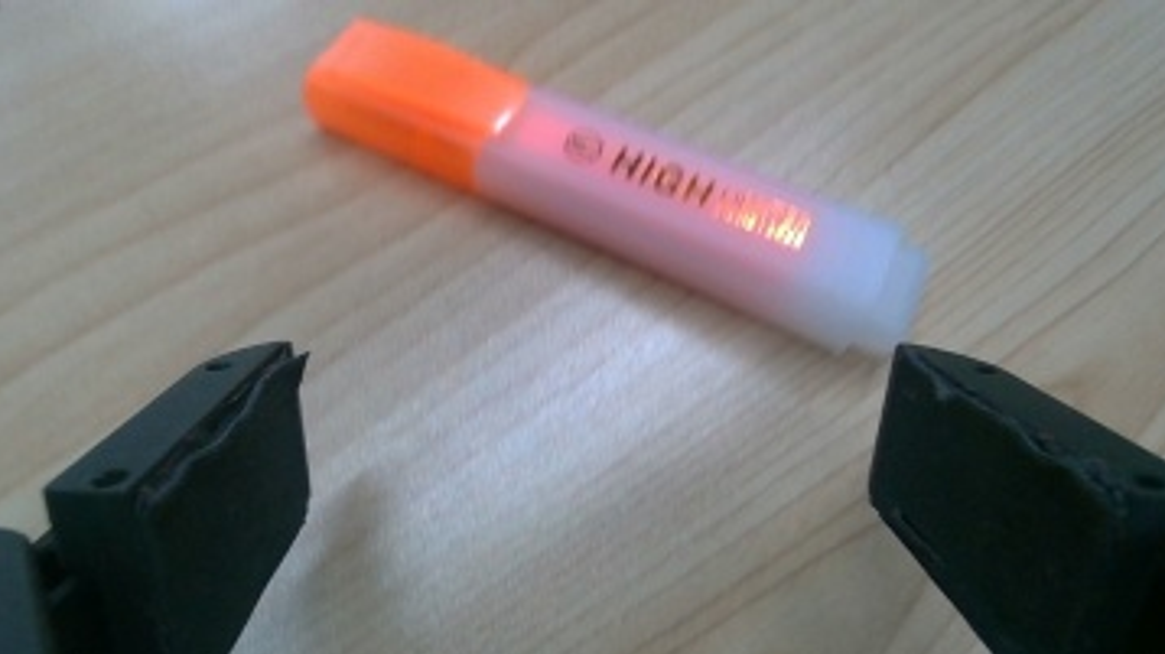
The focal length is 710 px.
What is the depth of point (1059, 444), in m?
0.07
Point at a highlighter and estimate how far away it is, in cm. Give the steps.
Position in the image: (623, 183)
Endpoints: (312, 65), (916, 308)
Size in the image = sqrt((916 - 312)^2 + (308 - 65)^2) = 651 px
Physical size: about 11.9 cm
Distance from the camera = focal length * physical size / size in the image = 710 * 11.9 / 651 = 13.0 cm
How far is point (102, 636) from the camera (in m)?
0.07
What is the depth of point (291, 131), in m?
0.15
